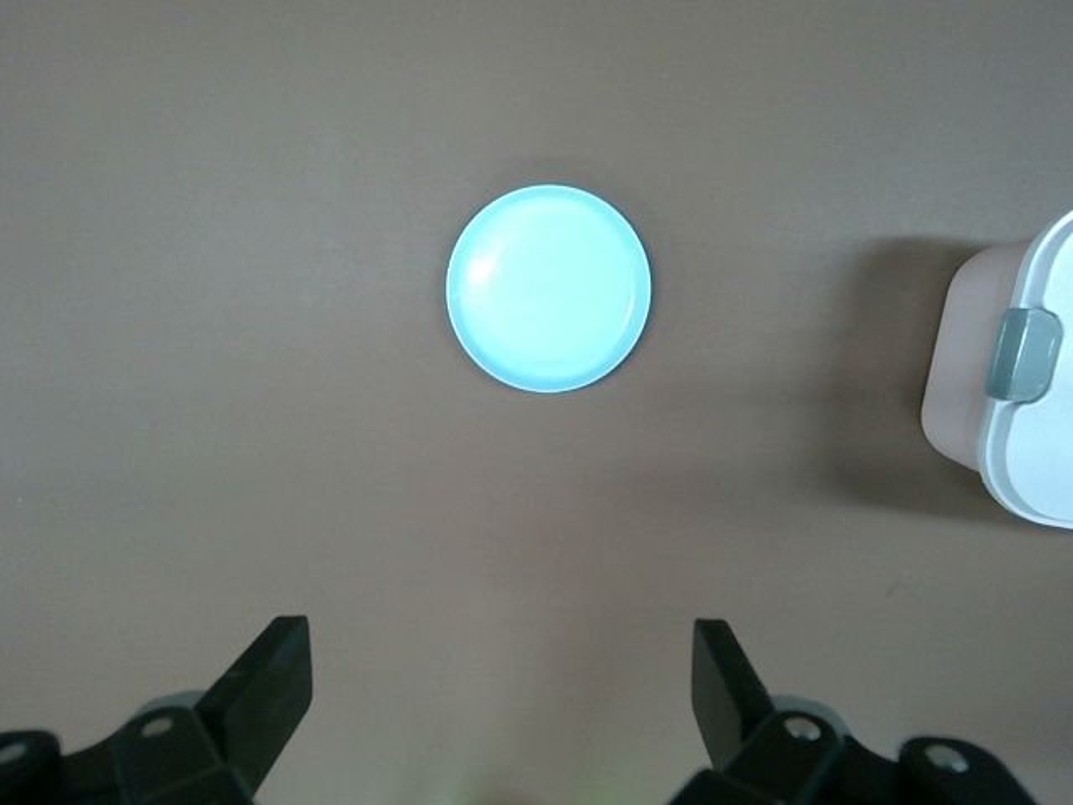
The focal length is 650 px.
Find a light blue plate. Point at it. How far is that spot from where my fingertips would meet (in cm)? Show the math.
Where the fingertips would meet: pixel (501, 655), depth ≈ 16.4 cm
Light blue plate: pixel (549, 280), depth ≈ 59.9 cm
Ahead = object depth - fingertip depth = 59.9 - 16.4 = 43.5 cm
Right of the fingertips ≈ 1.7 cm
Down from the fingertips ≈ -18.1 cm
Distance = √(ahead² + right² + down²) = √(43.5² + 1.7² + (-18.1)²) = 47.1 cm
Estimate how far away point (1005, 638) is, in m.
0.649
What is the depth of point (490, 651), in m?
0.664
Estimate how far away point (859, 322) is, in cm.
60.6
